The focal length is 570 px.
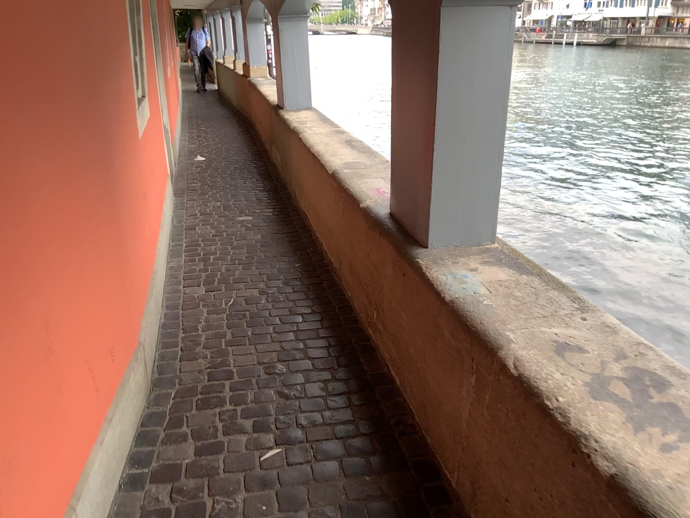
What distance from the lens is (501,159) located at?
6.86ft

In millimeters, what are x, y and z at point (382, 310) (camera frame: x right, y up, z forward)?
(188, -220, 2480)

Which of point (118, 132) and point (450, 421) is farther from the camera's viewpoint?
point (118, 132)

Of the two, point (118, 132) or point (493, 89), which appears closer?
point (493, 89)

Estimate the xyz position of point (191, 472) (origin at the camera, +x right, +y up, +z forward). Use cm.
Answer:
(-48, -70, 188)

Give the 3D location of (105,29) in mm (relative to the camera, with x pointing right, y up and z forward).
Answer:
(-797, 781, 1955)

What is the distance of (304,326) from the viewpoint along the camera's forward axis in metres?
2.82

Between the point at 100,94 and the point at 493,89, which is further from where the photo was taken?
the point at 493,89

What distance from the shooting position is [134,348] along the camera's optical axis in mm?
2152

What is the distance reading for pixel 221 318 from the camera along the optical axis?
2891 millimetres

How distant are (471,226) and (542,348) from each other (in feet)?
2.49

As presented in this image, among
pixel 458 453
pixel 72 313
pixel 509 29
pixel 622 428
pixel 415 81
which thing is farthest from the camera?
pixel 415 81

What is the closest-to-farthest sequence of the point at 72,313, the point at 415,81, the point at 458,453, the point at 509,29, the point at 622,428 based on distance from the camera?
1. the point at 622,428
2. the point at 72,313
3. the point at 458,453
4. the point at 509,29
5. the point at 415,81

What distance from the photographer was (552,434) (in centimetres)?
124

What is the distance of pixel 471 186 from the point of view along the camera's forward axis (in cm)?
211

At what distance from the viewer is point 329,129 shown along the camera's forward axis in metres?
4.58

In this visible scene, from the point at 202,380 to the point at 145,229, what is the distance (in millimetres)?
803

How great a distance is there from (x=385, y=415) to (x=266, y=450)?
47cm

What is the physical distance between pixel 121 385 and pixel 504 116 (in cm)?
163

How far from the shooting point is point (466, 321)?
5.46 ft

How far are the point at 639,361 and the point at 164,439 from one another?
5.04 feet

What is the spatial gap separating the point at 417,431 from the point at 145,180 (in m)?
1.77

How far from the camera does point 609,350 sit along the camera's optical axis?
4.87ft
